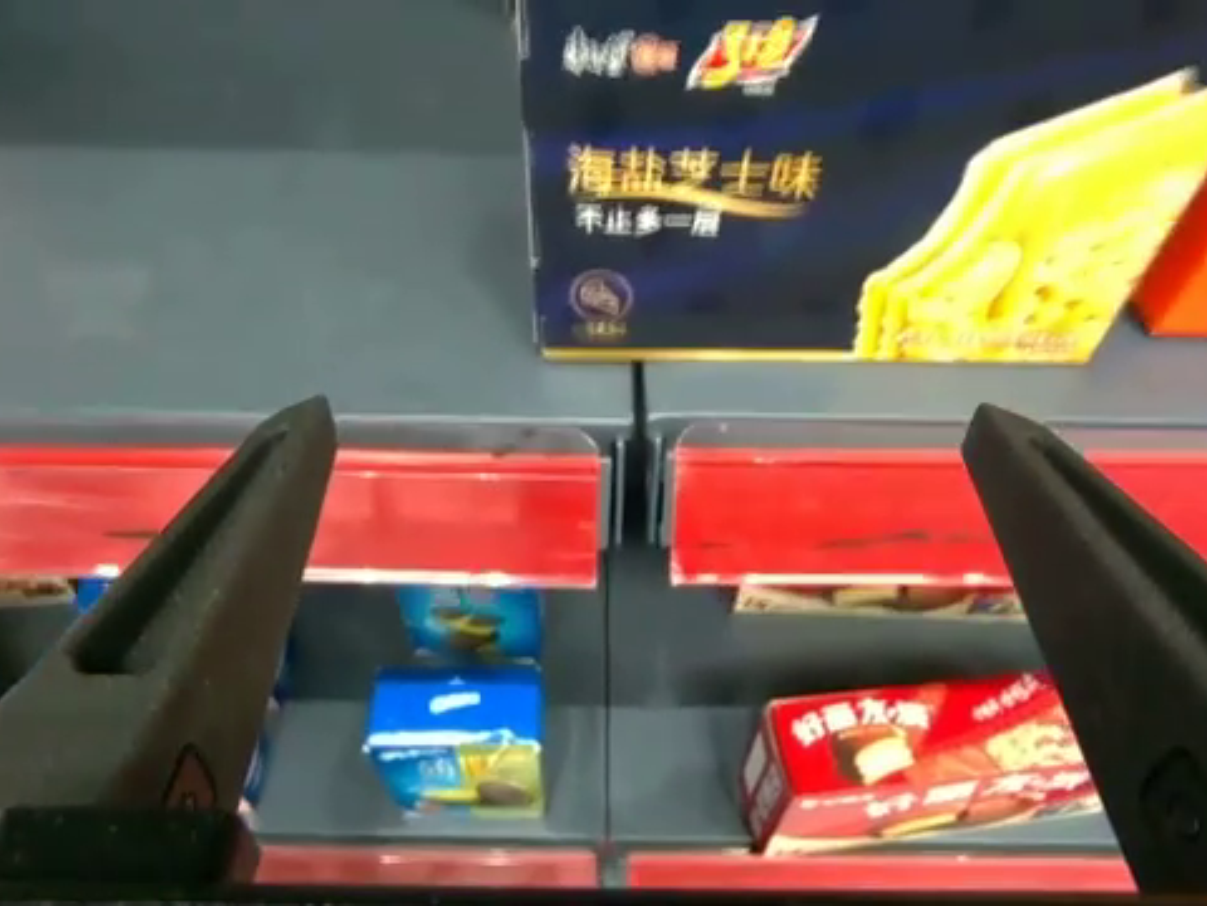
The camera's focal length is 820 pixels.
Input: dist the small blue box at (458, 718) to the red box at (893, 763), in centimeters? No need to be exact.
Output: 24 centimeters
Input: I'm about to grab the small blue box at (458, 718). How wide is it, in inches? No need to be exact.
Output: 4 inches
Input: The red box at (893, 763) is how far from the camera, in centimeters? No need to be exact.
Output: 45 centimeters
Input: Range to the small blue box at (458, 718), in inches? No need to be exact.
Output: 18 inches
